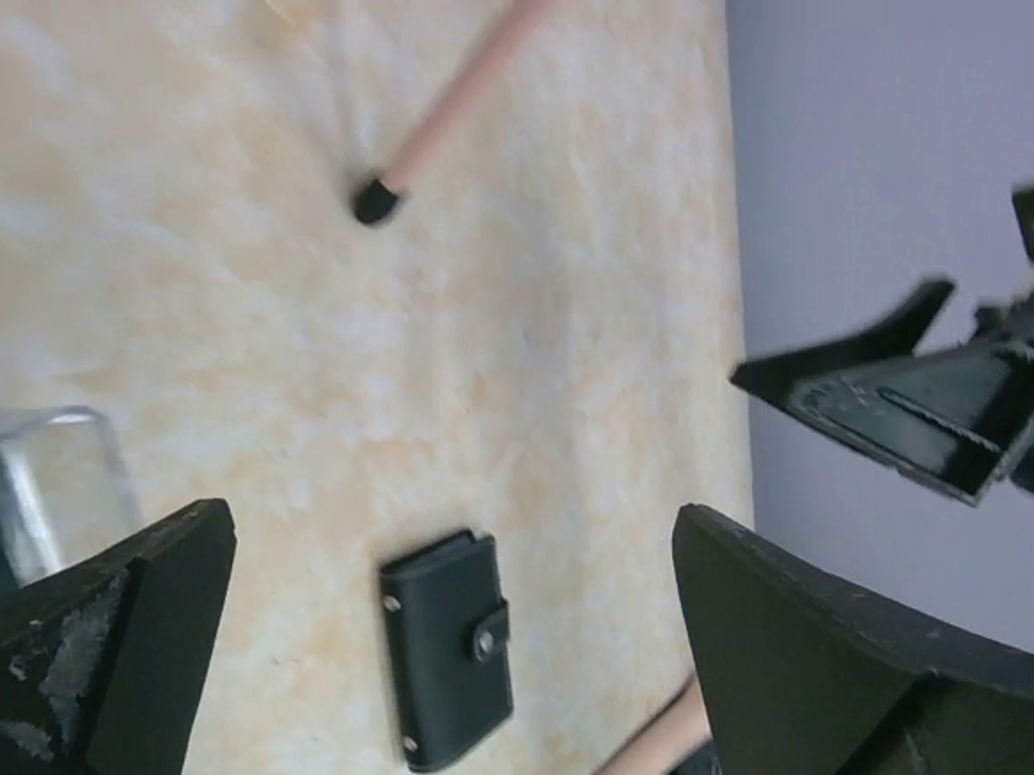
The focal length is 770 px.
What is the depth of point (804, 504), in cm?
78.3
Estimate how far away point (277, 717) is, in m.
0.327
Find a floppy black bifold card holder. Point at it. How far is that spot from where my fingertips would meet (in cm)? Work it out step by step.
Where the fingertips would meet: pixel (447, 525), depth ~ 14.9 cm
Floppy black bifold card holder: pixel (442, 589), depth ~ 38.3 cm
Ahead = object depth - fingertip depth = 38.3 - 14.9 = 23.4 cm
Right of the fingertips ~ -0.2 cm
Down from the fingertips ~ 6.3 cm
Straight-line distance = sqrt(ahead**2 + right**2 + down**2) = sqrt(23.4**2 + (-0.2)**2 + 6.3**2) = 24.2 cm
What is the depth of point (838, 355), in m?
0.387
